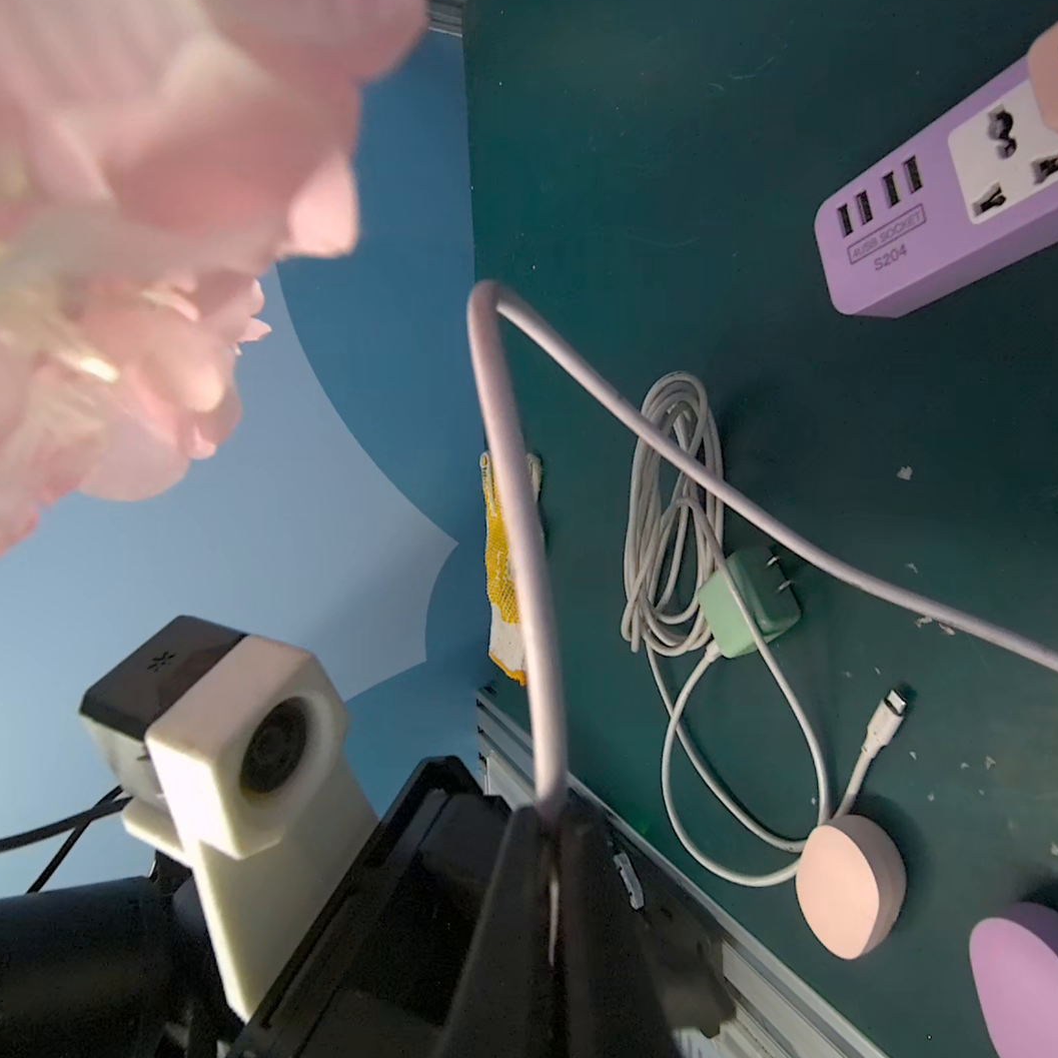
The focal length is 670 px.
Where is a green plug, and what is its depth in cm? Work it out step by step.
Location: (770, 599)
Edges: (705, 618), (789, 581)
Apparent size = √((789 − 705)² + (618 − 581)²) = 92 px
Real size ≈ 4.8 cm
Depth = focal length × real size ÷ apparent size = 670 × 4.8 ÷ 92 = 35.0 cm
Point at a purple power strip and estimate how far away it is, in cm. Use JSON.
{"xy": [916, 248], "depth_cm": 25.5}
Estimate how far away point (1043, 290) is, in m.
0.243
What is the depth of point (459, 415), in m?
0.762
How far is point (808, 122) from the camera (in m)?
0.331
